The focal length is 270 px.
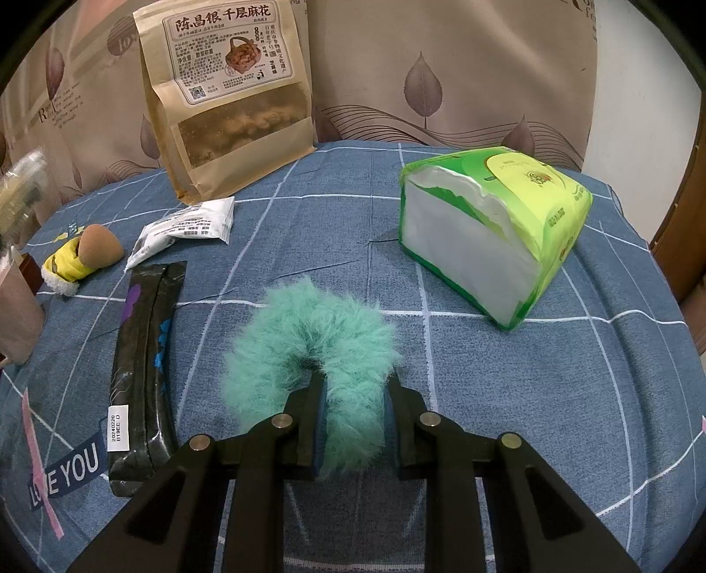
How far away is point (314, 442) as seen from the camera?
0.228 ft

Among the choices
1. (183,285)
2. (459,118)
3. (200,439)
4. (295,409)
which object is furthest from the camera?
(459,118)

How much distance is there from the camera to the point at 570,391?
9.5 centimetres

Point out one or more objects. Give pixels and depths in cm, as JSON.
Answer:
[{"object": "black packet", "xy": [141, 361], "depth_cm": 10.0}, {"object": "green tissue pack", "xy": [493, 228], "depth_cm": 9.5}, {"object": "tall brown snack bag", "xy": [225, 101], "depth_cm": 16.5}, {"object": "teal fluffy scrunchie", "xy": [308, 344], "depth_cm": 11.1}]

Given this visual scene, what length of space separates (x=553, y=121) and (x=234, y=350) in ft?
1.409

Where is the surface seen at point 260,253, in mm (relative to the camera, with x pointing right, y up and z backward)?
(-59, 26, -160)

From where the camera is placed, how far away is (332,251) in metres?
0.160

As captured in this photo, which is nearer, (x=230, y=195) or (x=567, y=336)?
(x=567, y=336)

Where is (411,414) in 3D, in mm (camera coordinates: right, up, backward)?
(18, -38, -79)

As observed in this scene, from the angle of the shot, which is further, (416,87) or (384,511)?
(416,87)

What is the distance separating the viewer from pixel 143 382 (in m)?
0.093

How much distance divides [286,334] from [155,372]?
0.069 m

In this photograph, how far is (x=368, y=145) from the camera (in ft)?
0.939

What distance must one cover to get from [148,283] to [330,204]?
141 millimetres

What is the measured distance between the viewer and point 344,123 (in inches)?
11.11

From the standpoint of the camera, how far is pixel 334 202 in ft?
0.647

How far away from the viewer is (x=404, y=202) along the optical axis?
5.21 inches

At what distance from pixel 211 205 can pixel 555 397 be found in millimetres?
251
